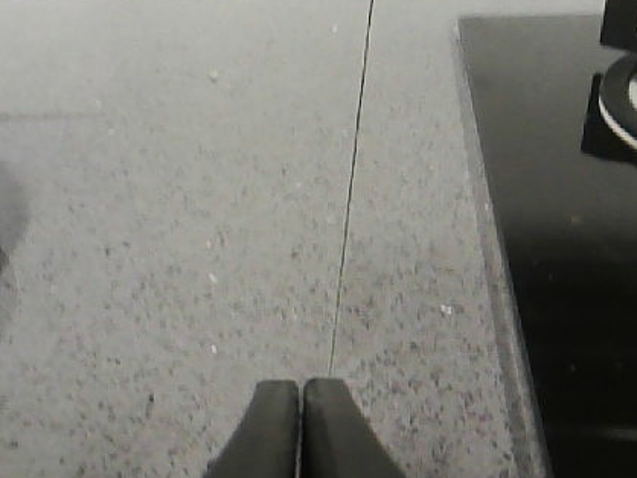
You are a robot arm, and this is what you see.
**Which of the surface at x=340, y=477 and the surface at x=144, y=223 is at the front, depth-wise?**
the surface at x=340, y=477

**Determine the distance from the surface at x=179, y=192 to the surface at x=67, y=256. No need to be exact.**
6 cm

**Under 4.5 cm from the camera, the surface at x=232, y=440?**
nope

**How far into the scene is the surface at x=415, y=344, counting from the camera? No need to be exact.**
24 cm

